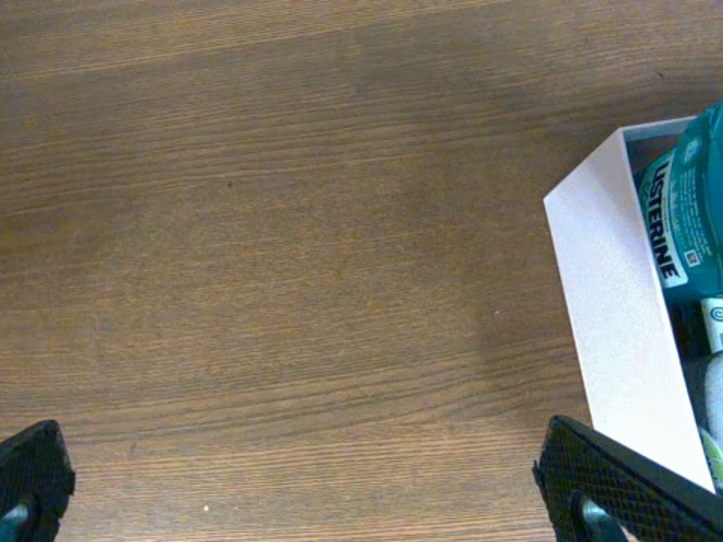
Query: depth of the bottle at pixel (714, 187)
Use cm. A rough figure will do.
Result: 18 cm
Query: wrist view, how much up or down to line the jaws with the bottle at pixel (714, 187) (cm)? A rough figure will do.
Result: up 2 cm
Query: How far left or right of the fingertips is the bottle at pixel (714, 187) (cm)? A rough figure will do.
Result: right 15 cm
